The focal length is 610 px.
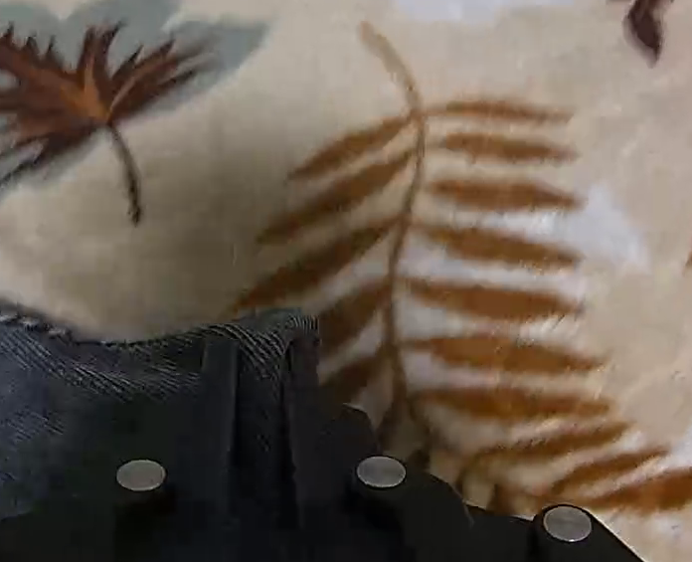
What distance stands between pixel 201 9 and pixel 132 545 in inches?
8.26

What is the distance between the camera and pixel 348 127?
0.197 metres

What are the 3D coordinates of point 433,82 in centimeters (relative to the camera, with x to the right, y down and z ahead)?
(3.2, -6.8, 20.3)

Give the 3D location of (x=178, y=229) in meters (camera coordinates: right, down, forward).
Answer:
(-0.052, -0.016, 0.185)

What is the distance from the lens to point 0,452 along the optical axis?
0.110m

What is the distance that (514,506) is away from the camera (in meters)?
0.151

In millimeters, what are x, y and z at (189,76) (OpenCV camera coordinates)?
(-56, -74, 208)

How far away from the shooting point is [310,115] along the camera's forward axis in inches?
7.84

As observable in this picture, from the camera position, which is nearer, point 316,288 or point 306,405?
point 306,405

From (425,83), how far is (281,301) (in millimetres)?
91

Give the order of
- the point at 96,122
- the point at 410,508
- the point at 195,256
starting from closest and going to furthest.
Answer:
1. the point at 410,508
2. the point at 195,256
3. the point at 96,122

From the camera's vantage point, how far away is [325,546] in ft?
0.248

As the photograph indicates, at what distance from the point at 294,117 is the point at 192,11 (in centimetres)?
7.1

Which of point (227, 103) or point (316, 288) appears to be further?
point (227, 103)

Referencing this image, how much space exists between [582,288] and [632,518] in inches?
2.73

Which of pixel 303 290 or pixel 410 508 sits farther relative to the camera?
pixel 303 290

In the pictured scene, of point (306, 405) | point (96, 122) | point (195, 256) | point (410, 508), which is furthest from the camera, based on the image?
point (96, 122)

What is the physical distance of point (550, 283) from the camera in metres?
0.176

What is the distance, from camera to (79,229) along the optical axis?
186mm

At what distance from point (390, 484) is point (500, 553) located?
0.018 m

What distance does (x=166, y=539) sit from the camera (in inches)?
2.82

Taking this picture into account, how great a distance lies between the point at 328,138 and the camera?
0.642 ft

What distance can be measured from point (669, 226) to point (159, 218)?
0.543 feet
